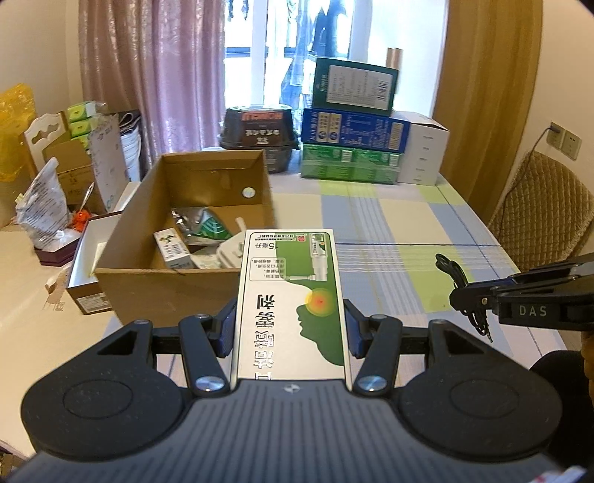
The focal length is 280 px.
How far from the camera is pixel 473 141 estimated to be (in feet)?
2.756

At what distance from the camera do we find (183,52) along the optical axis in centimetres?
127.0

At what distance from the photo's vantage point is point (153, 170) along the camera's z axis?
0.447 metres

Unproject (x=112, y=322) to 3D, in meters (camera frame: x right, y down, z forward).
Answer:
(-0.262, 0.126, 0.330)

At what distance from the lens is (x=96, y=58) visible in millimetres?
1182

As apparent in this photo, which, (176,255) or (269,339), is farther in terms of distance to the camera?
(176,255)

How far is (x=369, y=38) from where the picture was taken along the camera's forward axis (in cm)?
123.2

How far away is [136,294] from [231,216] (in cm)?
31.5

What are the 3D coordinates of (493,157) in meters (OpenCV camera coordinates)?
(0.829, -0.326, 0.882)

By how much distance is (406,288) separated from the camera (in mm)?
435

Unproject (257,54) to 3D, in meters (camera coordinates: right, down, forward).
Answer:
(-0.217, -1.150, 1.474)

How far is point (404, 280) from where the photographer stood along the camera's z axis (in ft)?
1.475

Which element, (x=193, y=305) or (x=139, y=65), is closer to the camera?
(x=193, y=305)

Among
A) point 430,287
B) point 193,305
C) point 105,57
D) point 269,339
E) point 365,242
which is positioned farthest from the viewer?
point 105,57

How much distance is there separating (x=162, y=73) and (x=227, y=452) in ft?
5.822

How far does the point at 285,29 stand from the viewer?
165.1 cm

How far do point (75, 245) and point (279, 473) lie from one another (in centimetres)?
107.5

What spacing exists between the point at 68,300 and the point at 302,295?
34.70 inches

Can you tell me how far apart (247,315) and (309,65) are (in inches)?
89.99

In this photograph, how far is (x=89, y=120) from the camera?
101.5cm

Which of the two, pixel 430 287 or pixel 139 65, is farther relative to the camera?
pixel 139 65

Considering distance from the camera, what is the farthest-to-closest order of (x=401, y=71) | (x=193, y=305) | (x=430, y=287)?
(x=401, y=71), (x=430, y=287), (x=193, y=305)

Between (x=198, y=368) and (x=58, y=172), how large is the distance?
128.4 centimetres
